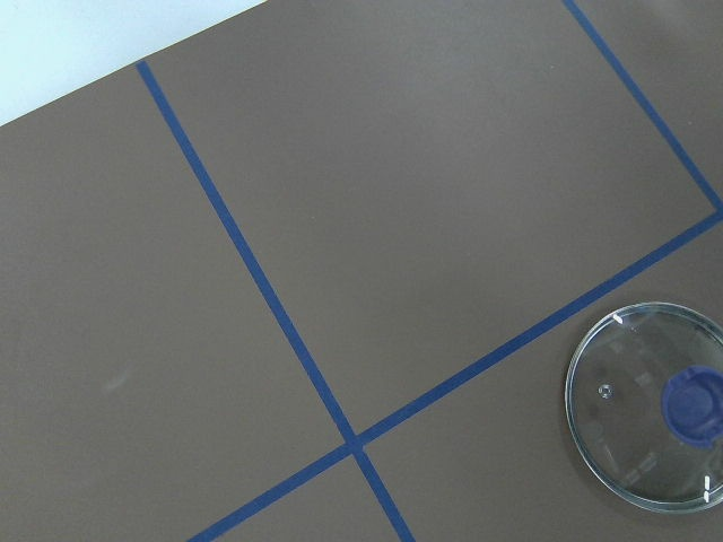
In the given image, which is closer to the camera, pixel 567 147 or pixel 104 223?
pixel 104 223

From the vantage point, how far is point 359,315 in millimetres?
455

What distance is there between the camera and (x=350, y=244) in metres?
0.47

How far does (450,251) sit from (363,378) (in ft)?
0.45

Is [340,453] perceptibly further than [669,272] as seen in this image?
No

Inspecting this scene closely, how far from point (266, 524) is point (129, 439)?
0.13 m

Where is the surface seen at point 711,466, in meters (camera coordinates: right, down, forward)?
(0.297, 0.165, 0.442)

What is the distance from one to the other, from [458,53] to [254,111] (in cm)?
20.4

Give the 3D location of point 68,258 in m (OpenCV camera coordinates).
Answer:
(-0.253, -0.013, 0.452)

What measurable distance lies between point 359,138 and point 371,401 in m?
0.24

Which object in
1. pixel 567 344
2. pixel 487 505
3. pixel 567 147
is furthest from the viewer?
pixel 567 147

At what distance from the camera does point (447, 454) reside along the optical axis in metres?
0.43

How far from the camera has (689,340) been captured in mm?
464

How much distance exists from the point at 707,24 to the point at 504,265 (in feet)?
1.11

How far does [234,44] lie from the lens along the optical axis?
50.0cm

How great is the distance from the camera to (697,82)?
20.30 inches

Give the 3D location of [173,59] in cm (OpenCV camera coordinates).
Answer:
(-17.7, -20.2, 49.4)

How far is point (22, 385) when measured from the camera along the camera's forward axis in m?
0.43

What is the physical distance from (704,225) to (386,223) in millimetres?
296

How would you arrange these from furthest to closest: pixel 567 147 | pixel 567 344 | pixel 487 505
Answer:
pixel 567 147 > pixel 567 344 > pixel 487 505

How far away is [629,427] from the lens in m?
0.45

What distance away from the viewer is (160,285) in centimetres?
45.2

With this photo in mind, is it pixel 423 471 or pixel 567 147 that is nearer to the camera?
pixel 423 471
